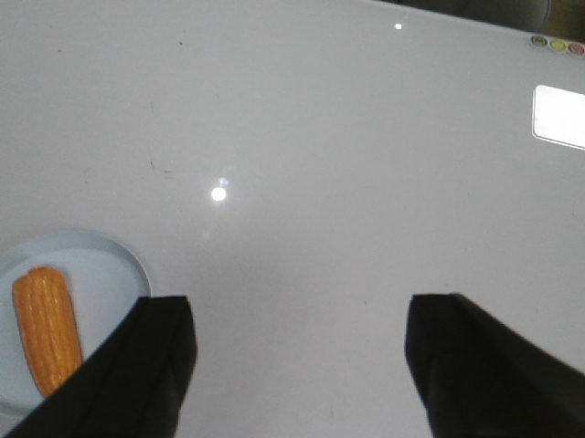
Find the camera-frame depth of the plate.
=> 47.8 centimetres.
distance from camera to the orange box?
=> This photo doesn't show any orange box.
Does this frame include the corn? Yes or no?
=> Yes.
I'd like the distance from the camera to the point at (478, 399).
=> 7.7 centimetres.
